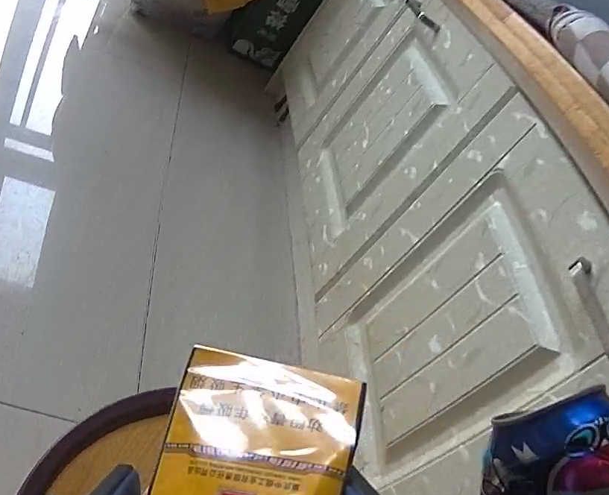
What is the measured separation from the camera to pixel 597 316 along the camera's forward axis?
33.6 cm

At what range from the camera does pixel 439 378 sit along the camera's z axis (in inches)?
19.11

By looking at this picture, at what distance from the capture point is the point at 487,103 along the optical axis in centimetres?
56.0

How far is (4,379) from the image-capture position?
50.5 cm

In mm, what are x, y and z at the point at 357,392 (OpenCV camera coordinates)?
(15, 39, 147)

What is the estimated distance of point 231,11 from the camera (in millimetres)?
1245

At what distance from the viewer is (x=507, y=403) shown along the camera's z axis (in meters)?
0.406

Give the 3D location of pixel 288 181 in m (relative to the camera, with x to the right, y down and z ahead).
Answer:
(-0.027, -0.122, 1.027)

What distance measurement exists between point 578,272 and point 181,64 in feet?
3.310

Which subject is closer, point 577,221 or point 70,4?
point 577,221

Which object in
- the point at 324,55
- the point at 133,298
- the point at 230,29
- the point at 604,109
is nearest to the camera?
the point at 604,109

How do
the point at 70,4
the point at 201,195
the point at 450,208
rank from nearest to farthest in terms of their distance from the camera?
the point at 450,208 < the point at 201,195 < the point at 70,4

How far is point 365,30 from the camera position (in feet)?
2.967

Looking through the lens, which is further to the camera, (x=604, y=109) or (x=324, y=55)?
(x=324, y=55)

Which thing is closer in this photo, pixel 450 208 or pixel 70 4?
pixel 450 208

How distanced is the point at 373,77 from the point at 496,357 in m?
0.521

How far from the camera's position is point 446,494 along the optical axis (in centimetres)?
41.9

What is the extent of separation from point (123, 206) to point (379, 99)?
1.304 ft

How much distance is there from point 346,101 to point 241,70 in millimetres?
512

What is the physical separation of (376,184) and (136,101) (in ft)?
1.686

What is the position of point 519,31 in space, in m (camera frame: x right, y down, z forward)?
(0.216, -0.221, 0.499)

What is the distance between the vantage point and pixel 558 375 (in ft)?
1.228

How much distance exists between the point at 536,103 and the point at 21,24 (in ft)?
3.182
